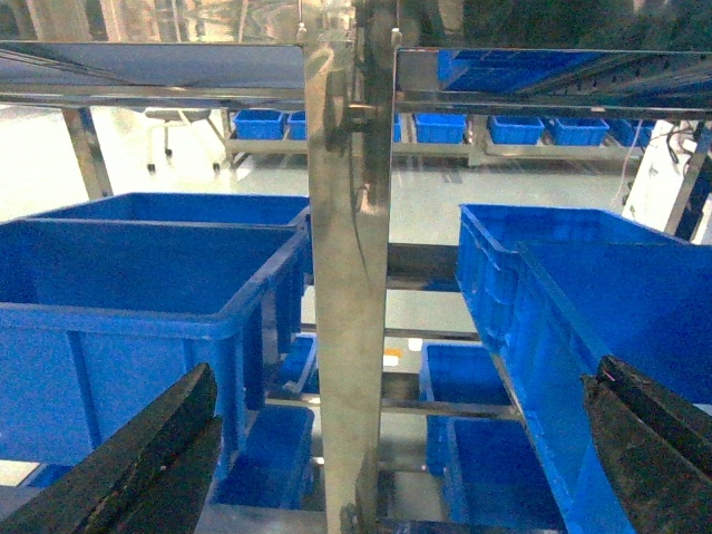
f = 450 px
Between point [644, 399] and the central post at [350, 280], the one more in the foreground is point [644, 399].
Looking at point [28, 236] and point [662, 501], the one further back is point [28, 236].
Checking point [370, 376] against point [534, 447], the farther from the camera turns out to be point [534, 447].
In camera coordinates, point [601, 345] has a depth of 34.3 cm.
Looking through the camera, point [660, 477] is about 7.9 cm away.
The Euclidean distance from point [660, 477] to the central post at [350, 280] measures 15.9 cm.
